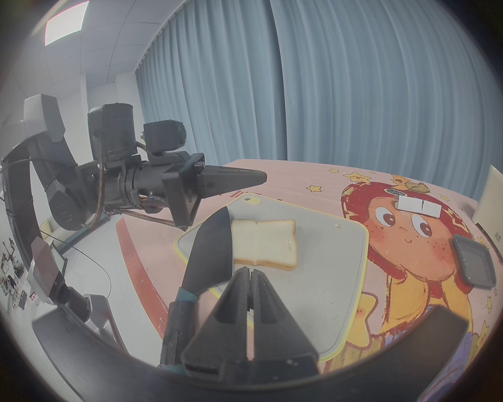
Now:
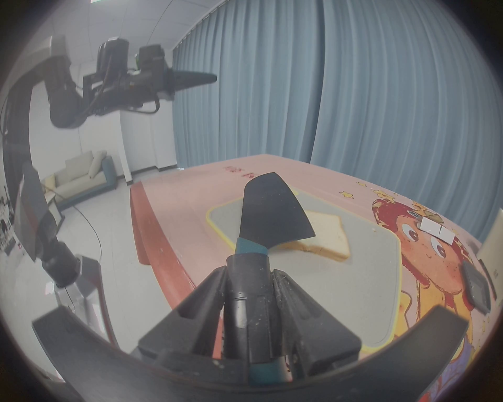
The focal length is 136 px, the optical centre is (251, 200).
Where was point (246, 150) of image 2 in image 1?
[225, 155]
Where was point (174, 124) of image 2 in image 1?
hidden
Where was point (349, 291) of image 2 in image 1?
[294, 302]
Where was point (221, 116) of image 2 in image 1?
[194, 127]
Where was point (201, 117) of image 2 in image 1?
hidden
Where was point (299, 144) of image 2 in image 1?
[273, 140]
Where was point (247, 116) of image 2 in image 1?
[219, 122]
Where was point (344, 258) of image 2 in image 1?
[292, 268]
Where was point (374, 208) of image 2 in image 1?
[343, 197]
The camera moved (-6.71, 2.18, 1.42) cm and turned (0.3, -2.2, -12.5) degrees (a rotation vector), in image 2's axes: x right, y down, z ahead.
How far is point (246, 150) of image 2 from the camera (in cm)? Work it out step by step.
Match in image 1: (225, 155)
Lens distortion: small
Without the rotation = (225, 155) rotated by (-0.3, 2.2, 12.5) degrees = (241, 152)
Disparity in x = 241 - 246 = -5 px, too small to triangulate
Estimated depth: about 148.0 cm
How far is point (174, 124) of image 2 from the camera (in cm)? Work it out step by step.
Match in image 1: hidden, so can't triangulate
Estimated depth: about 253.2 cm
